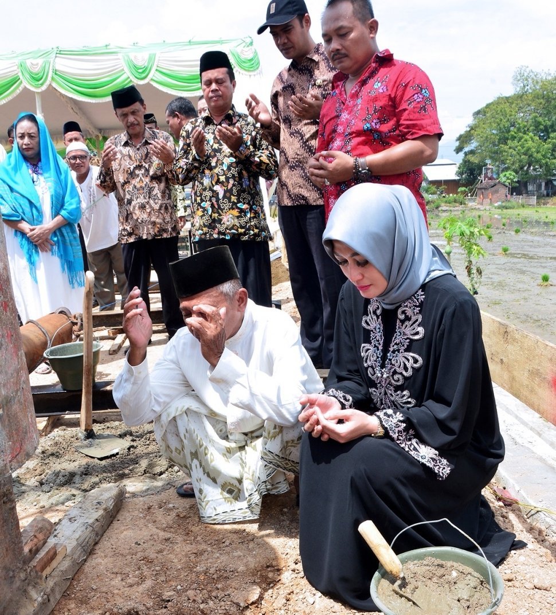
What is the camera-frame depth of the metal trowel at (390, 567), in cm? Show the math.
Opposite edges: (365, 520), (417, 607)
Physical size across the line of sight ≈ 31.9 cm
Size in pixels = √((417 - 365)² + (607 - 520)²) = 101 px
Focal length ≈ 600 px
Distance = focal length × physical size / size in pixels = 600 × 31.9 / 101 = 189.5 cm
